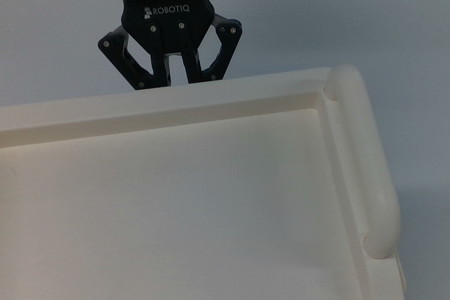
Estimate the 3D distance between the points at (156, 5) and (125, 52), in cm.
5.4
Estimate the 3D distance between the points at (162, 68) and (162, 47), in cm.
1.8
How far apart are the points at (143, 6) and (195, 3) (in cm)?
4.6
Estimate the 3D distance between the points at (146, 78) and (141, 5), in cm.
6.8
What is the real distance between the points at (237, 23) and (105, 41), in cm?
12.0
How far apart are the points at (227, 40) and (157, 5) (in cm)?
6.8
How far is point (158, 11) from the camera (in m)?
0.476
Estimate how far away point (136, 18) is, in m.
0.478
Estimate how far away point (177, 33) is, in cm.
48.3
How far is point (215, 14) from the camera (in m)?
0.484
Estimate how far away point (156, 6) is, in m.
0.474
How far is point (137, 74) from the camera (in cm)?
49.6
